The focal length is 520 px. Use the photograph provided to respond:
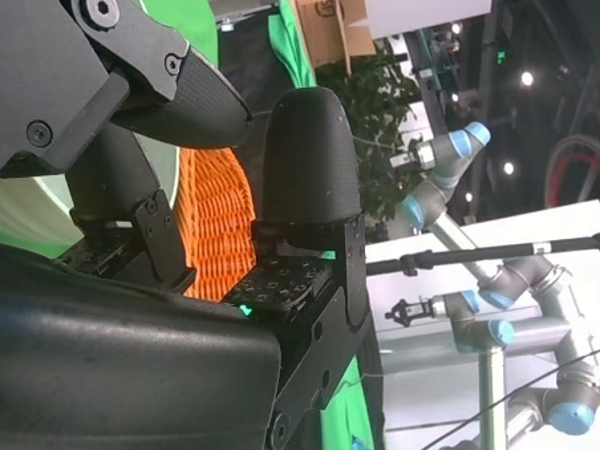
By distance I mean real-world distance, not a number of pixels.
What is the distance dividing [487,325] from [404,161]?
0.553 metres

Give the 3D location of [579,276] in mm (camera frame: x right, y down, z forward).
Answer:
(1122, 208, 2097)

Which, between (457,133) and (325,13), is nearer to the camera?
(457,133)

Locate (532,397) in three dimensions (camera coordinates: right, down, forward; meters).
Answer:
(0.759, 0.563, 1.703)

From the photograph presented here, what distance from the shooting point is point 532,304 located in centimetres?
184.1

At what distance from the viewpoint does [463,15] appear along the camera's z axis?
306.6 cm

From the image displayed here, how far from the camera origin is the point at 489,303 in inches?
72.78

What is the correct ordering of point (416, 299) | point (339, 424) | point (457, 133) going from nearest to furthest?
point (339, 424), point (457, 133), point (416, 299)

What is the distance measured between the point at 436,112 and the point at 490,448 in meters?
5.435

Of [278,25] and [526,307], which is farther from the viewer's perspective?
[526,307]

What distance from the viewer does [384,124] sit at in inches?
206.24

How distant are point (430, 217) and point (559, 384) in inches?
26.35

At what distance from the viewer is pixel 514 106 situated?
6151 mm

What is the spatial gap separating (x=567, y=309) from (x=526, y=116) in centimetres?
496.0

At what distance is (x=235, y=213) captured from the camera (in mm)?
553

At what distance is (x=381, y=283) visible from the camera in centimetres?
232.5

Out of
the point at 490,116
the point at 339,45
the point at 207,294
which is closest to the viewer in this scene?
the point at 207,294

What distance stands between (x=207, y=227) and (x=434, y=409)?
68.15 inches

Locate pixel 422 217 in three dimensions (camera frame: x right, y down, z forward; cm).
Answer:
(41.9, -2.8, 178.3)

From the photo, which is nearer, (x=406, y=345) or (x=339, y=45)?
(x=406, y=345)

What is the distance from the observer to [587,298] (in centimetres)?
206.0

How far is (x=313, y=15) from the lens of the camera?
2.542m

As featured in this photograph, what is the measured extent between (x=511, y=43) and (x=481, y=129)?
5.511 metres
